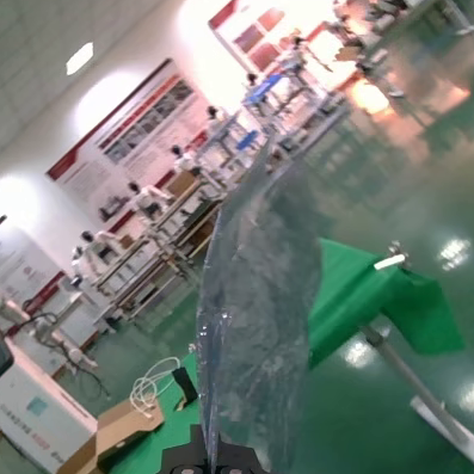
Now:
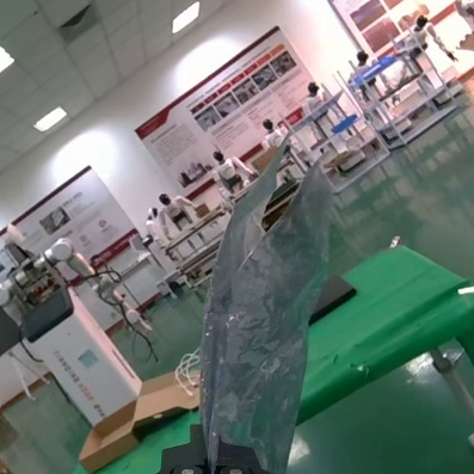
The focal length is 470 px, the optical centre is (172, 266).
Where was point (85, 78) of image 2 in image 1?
out of view
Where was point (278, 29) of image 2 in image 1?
[171, 60]
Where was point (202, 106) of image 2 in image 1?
[110, 141]
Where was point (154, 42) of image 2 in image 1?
[52, 85]
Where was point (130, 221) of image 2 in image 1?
[56, 264]
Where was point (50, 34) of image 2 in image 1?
out of view
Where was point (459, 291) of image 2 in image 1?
[375, 267]
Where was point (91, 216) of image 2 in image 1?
[14, 265]
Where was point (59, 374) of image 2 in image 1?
[8, 429]
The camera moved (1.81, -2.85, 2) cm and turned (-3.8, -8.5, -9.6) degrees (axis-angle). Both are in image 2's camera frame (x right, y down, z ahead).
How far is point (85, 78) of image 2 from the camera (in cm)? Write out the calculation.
Match in image 1: out of view, so can't triangulate
Depth by eye: about 815.7 cm
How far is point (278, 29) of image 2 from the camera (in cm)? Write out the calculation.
Match in image 1: (171, 60)
Lens distortion: small
Corrected for the turn = (171, 60) rotated by (3.8, 8.5, 9.6) degrees = (281, 27)
Parallax in x = 281 - 278 = 3 px, too small to triangulate
Depth by eye: about 896.0 cm
